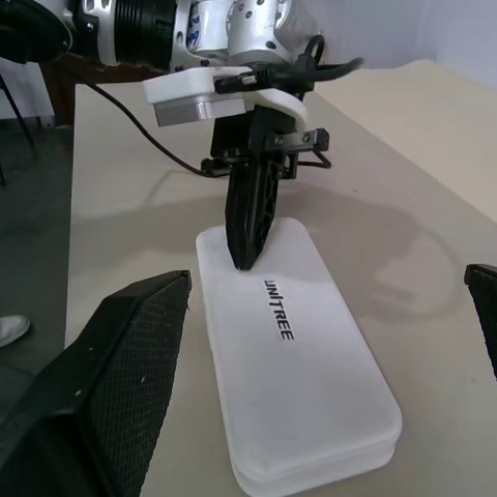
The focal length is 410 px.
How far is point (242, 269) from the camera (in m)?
0.276
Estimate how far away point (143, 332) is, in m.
0.072
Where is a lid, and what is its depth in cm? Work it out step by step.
Location: (276, 325)
Opposite edges: (214, 360), (359, 332)
Span in the image = √((359 − 214)² + (360 − 332)²) = 148 px
Actual span ≈ 8.6 cm
Distance = focal length × actual span / span in the image = 410 × 8.6 / 148 = 23.8 cm
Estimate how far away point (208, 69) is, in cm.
20.9
